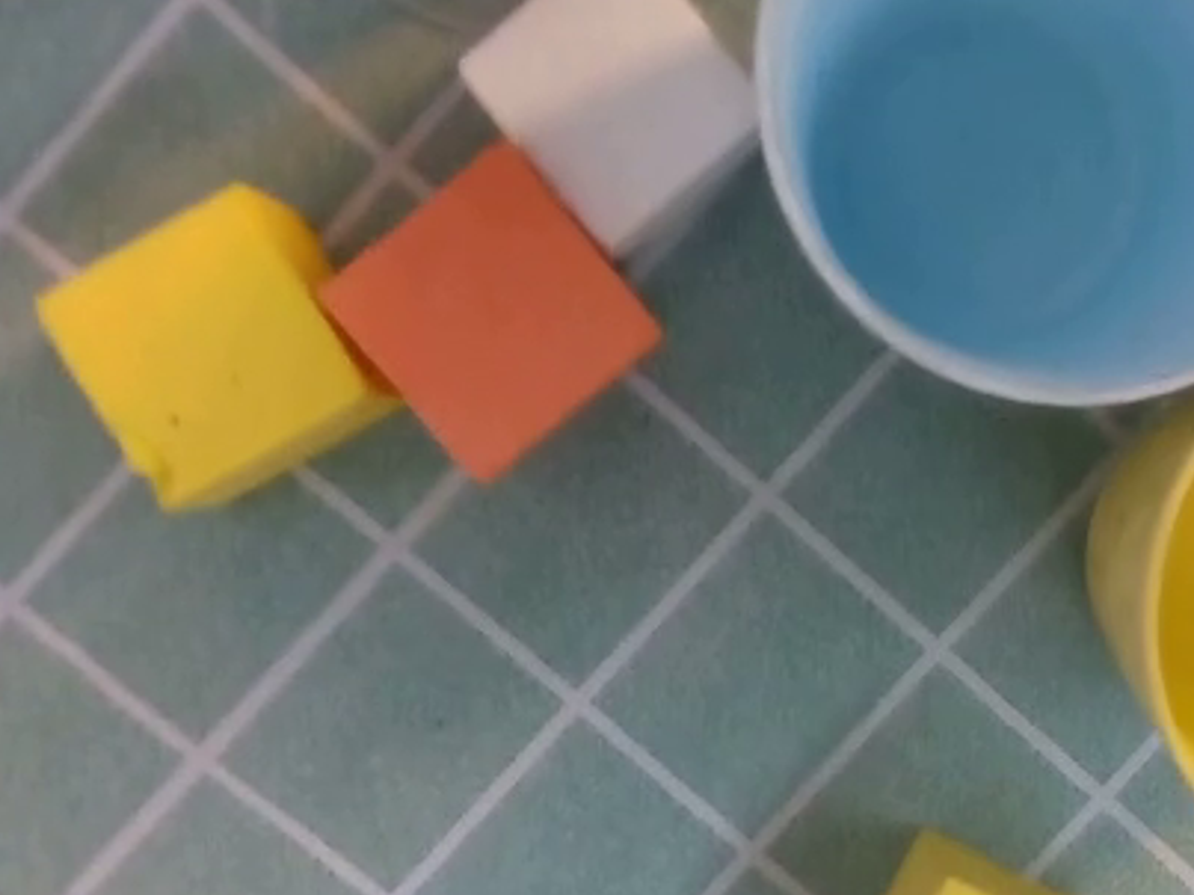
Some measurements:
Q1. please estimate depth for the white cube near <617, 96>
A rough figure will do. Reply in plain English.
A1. The depth is 268 mm.

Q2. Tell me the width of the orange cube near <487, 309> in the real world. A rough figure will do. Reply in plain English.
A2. Probably around 36 mm.

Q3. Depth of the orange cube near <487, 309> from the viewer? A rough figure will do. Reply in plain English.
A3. Maybe 263 mm.

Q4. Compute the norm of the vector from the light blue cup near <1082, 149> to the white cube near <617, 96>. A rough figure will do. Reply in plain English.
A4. That's roughly 80 mm.

